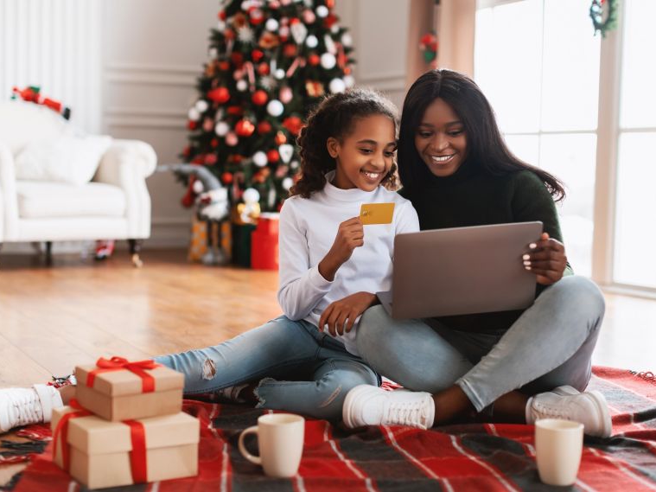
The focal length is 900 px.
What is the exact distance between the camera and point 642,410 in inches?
74.2

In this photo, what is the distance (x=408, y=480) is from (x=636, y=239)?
2.95m

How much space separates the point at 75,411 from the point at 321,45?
13.4 ft

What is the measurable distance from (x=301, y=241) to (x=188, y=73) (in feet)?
14.2

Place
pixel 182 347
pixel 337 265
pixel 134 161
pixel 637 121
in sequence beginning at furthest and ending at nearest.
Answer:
pixel 134 161
pixel 637 121
pixel 182 347
pixel 337 265

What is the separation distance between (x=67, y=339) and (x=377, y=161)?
1.33m

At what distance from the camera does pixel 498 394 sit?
5.40 ft

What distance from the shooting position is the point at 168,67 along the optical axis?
595 centimetres

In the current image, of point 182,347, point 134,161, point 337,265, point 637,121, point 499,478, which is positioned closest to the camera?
point 499,478

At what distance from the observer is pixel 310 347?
1905 mm

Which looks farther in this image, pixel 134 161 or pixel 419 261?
pixel 134 161

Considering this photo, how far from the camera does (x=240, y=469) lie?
1.47m

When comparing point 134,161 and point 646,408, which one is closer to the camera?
point 646,408

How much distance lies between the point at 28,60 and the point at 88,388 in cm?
459

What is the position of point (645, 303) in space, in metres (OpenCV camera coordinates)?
(1.31, 0.24, 3.71)

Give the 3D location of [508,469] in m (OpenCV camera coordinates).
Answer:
(0.30, 0.37, 1.48)

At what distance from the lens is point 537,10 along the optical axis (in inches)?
176

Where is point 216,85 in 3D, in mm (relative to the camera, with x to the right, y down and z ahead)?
(-652, -941, 5304)

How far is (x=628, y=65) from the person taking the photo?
4036mm

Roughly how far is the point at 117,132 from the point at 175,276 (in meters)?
1.73

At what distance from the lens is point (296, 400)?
70.2 inches

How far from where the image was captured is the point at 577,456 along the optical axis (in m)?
1.38
